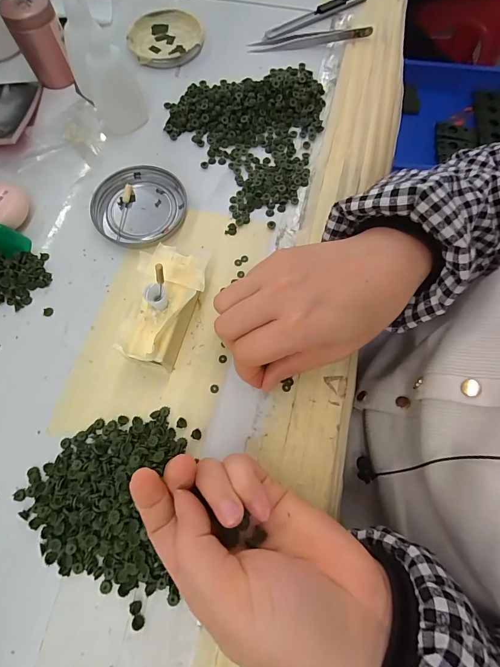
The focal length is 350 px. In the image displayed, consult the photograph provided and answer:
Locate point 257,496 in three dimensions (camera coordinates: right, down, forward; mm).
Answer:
(3, 81, 179)

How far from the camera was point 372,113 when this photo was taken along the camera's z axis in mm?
323

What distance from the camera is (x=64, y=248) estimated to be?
0.931ft

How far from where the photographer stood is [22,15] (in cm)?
28.1

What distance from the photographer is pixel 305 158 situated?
1.014ft

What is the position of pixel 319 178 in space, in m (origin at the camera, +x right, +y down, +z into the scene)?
(0.061, -0.138, 0.301)

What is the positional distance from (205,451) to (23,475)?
0.397 feet

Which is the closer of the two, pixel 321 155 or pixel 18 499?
pixel 18 499

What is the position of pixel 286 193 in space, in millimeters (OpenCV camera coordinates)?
(31, -123, 296)

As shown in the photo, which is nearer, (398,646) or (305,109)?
(398,646)

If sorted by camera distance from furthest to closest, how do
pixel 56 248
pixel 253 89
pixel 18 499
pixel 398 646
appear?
pixel 253 89, pixel 56 248, pixel 18 499, pixel 398 646

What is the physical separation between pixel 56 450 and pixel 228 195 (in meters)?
0.24

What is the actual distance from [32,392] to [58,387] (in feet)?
0.06

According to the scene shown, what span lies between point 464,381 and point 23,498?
0.966ft

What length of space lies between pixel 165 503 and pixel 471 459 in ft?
0.57

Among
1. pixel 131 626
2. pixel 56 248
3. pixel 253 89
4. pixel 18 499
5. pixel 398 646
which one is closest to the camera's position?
pixel 398 646

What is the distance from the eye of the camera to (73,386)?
250 millimetres

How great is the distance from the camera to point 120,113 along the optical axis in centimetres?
30.0

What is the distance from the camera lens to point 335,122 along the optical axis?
318 mm

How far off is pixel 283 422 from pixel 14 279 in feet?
0.77

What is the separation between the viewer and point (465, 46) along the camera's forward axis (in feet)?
4.17

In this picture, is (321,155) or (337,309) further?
(321,155)

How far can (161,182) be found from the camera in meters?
0.30
